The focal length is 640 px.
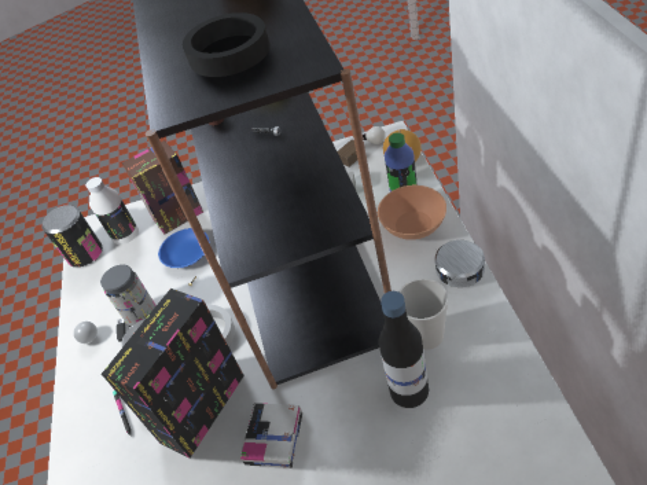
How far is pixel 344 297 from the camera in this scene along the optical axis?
110.9 centimetres

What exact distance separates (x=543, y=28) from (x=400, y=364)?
52.1cm

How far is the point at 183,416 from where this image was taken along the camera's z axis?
36.80 inches

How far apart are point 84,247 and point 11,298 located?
4.824 feet

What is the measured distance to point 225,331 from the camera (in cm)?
109.2

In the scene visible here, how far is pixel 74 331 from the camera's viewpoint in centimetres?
114.2

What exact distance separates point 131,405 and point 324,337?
318 mm

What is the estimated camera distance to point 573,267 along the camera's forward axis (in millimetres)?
1066

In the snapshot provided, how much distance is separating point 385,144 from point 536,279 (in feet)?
1.340

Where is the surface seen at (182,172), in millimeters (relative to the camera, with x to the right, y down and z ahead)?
(-276, -137, 1252)

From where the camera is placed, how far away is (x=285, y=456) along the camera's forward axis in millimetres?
923

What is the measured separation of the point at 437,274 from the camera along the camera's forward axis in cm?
110.3

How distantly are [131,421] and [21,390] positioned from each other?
139.5 centimetres

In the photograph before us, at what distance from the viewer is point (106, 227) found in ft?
4.221

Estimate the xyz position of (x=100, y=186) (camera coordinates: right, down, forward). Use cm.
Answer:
(-42.4, -10.8, 123.1)

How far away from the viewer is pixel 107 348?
45.23 inches

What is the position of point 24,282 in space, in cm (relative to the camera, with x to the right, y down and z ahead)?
(-117.7, 15.5, 257.2)

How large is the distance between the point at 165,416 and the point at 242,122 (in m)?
0.481
